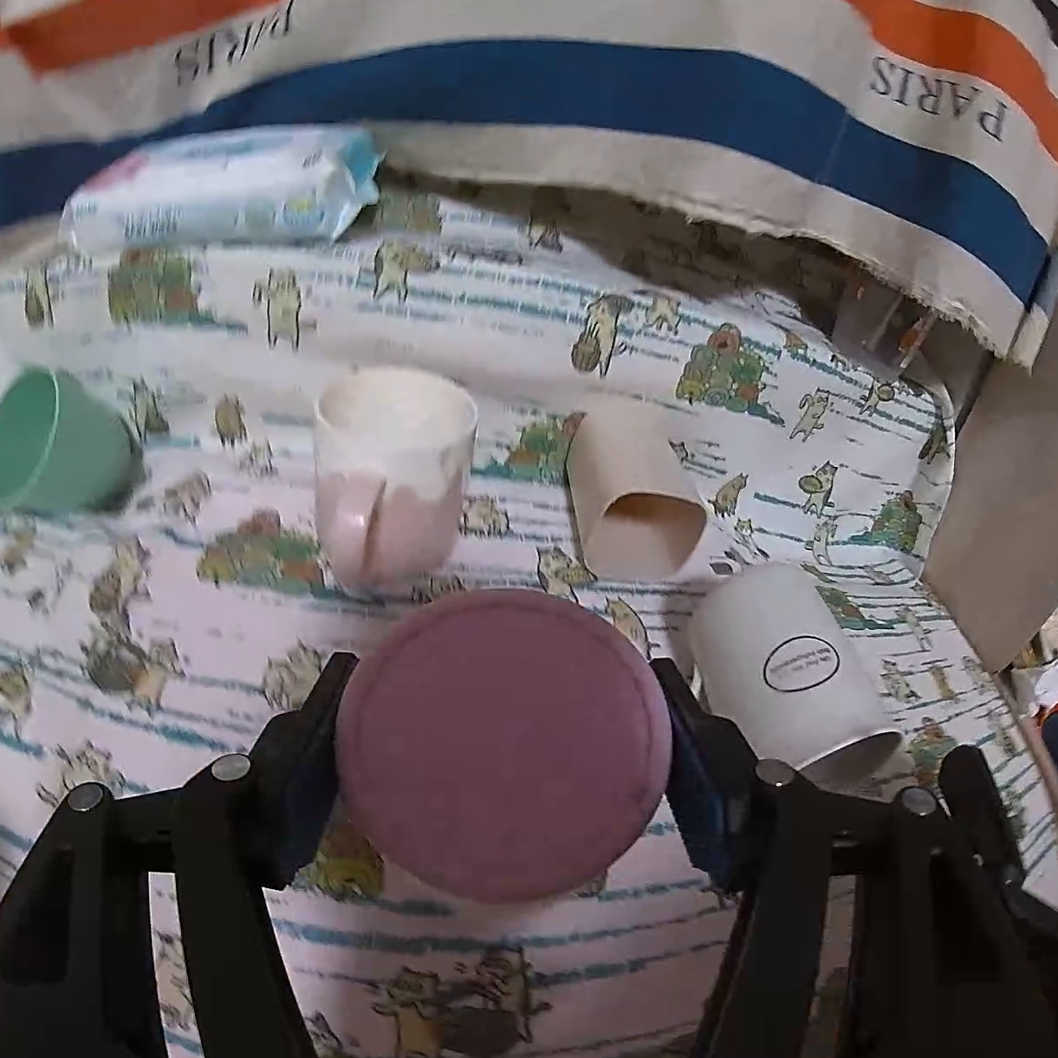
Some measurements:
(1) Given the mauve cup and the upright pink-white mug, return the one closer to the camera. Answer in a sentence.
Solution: In the comparison between the mauve cup and the upright pink-white mug, the closer to the camera is the mauve cup.
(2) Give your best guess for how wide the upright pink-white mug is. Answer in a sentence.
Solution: The width across the upright pink-white mug works out to 7.7 centimetres.
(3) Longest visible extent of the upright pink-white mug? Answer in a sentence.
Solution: The estimate for the length of the upright pink-white mug is 12.7 centimetres.
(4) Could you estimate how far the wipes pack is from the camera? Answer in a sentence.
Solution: The distance between the lens and the wipes pack is 23.7 centimetres.
